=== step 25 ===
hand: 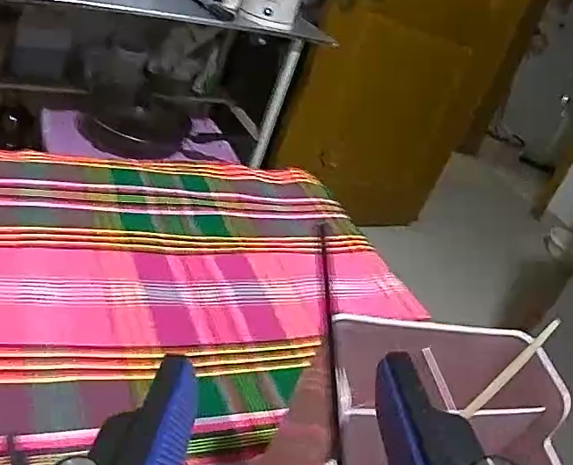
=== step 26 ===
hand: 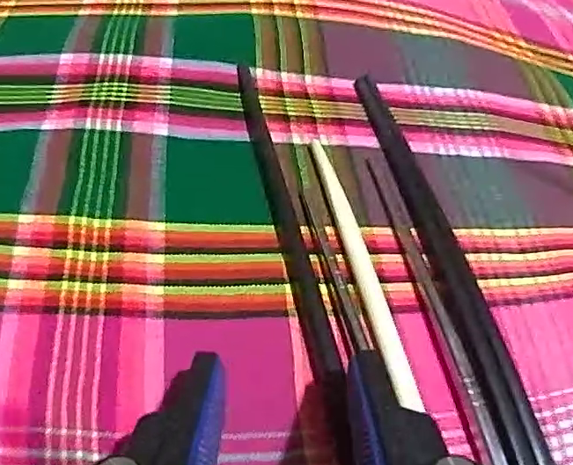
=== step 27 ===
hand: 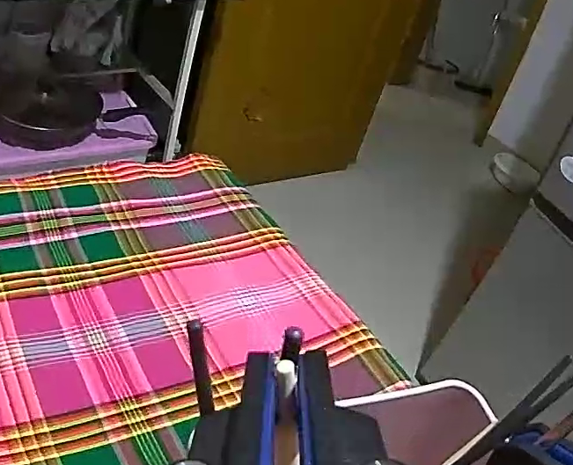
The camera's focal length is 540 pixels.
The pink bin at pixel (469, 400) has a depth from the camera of 25.6 centimeters.
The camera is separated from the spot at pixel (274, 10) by 146.5 centimeters.
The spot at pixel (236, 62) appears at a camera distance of 150.1 centimeters.
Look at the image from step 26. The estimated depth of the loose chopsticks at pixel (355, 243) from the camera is 16.2 centimeters.
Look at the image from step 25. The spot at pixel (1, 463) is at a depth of 26.9 centimeters.
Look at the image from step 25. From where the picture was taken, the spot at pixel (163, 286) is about 44.5 centimeters away.
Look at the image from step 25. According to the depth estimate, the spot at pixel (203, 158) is 141.9 centimeters from the camera.
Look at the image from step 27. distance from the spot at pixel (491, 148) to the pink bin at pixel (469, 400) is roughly 291.3 centimeters
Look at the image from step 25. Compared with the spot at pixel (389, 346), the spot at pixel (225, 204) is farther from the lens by 29.9 centimeters.
